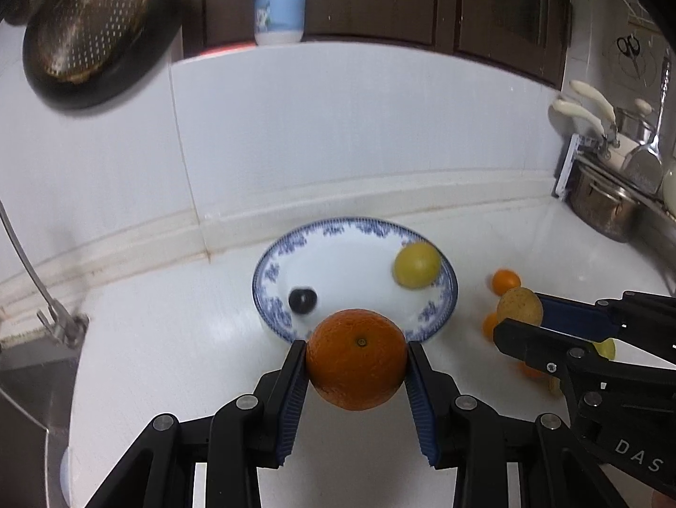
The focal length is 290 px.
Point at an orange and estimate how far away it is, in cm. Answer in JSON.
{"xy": [355, 351], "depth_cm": 9.7}
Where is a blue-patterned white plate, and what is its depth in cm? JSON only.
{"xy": [342, 259], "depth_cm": 34.4}
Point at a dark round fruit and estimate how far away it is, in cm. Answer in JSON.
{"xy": [302, 299], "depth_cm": 26.8}
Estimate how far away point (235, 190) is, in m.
0.33
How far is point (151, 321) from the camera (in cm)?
26.0
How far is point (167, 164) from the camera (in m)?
0.27
